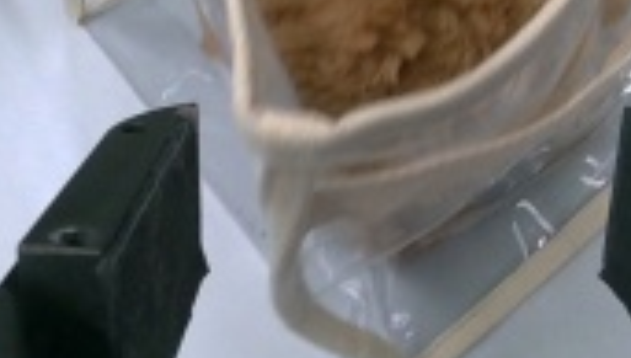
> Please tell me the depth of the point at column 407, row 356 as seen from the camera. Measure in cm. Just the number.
31
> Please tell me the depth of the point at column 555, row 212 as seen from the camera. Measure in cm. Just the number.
33
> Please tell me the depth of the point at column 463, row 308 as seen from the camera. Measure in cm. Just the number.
32
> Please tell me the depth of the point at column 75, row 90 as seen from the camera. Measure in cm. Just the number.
38
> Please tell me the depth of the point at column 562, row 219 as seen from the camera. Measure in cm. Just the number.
33
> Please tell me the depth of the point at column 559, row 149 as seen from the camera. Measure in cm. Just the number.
34
